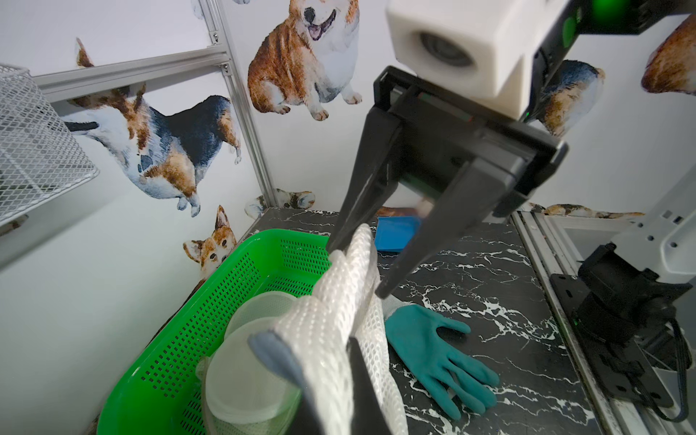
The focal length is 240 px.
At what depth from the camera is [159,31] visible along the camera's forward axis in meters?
0.47

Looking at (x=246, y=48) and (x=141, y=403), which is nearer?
(x=141, y=403)

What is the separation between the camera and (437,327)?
42.3 centimetres

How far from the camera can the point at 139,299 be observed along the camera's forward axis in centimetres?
46.5

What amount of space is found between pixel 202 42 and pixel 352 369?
0.71m

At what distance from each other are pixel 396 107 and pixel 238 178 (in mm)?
644

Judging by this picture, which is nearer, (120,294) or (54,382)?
(54,382)

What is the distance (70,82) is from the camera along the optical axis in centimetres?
33.7

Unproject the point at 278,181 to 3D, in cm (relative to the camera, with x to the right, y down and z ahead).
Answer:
(-20.7, -9.7, 81.0)

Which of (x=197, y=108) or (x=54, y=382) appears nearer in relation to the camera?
(x=54, y=382)

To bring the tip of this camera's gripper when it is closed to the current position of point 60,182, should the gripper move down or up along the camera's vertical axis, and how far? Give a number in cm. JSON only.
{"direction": "up", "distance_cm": 8.0}

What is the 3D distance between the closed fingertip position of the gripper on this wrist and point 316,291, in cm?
2.3

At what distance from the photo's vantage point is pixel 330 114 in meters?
0.65

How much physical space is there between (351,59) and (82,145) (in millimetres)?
518

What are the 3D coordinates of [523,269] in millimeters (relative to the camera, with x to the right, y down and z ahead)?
(386, 112, 512)

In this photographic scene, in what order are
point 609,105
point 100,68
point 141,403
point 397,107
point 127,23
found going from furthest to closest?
point 609,105, point 127,23, point 100,68, point 141,403, point 397,107

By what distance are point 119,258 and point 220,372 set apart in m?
0.27

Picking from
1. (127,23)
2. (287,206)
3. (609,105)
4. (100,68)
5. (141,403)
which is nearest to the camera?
(141,403)

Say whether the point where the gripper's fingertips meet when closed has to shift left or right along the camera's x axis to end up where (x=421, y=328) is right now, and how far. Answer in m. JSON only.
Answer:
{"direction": "right", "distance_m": 0.143}

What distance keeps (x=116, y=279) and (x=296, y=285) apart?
32.0cm

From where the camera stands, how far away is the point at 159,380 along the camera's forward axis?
36.3 centimetres

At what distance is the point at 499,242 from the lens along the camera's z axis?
57.9cm

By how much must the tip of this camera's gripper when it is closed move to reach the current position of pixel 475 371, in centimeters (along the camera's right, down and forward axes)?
(20.3, 17.2, 26.9)

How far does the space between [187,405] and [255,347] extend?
0.44 meters

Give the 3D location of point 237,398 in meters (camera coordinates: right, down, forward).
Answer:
(-0.143, 0.243, 0.339)

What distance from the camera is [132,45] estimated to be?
425mm

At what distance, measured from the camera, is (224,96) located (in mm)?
634
